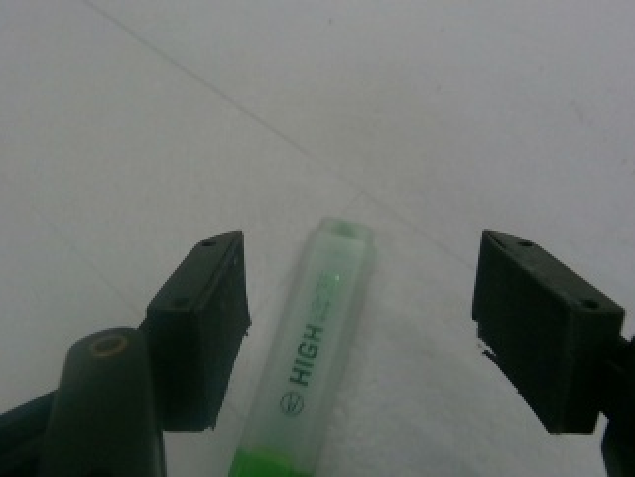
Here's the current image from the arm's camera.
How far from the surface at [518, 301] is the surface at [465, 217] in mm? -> 86
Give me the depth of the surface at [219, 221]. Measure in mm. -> 172
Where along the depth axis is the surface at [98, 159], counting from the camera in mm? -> 188
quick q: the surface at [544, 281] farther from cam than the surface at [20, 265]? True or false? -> False.
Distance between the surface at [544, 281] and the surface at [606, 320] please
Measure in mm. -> 12
